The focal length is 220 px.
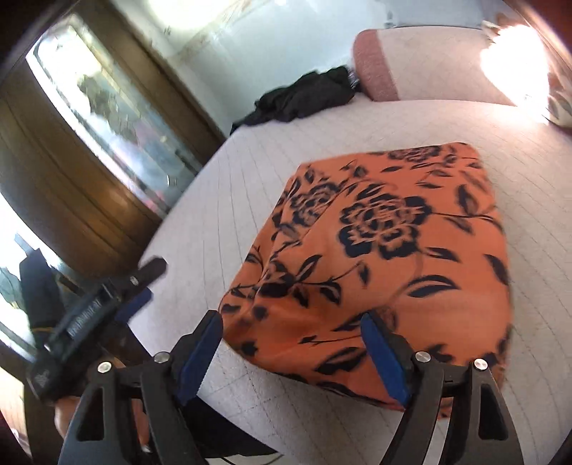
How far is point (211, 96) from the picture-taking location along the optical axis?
0.955 metres

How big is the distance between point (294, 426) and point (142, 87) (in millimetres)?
1295

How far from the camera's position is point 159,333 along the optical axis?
0.300 m

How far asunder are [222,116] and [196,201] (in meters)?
0.877

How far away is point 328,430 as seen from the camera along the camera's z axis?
137mm

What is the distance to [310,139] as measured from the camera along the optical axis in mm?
427

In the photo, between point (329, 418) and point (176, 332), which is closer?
point (329, 418)

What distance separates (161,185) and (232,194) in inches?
27.99

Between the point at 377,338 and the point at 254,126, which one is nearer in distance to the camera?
the point at 377,338

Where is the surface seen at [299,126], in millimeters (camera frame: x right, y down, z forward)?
(23, -310, 492)

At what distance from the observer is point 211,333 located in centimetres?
9.8

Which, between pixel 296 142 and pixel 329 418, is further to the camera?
pixel 296 142

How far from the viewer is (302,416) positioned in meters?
0.153

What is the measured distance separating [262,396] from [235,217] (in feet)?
0.916

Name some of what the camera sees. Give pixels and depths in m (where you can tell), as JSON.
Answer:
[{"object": "pale quilted bed", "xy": [250, 168], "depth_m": 0.461}, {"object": "black garment", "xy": [304, 97], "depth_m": 0.488}, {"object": "pink-ended bolster", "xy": [375, 68]}]

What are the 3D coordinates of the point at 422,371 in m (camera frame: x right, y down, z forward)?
(0.047, 0.043, 0.060)

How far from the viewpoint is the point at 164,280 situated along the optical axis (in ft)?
1.223

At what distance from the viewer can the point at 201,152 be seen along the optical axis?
103.9 centimetres
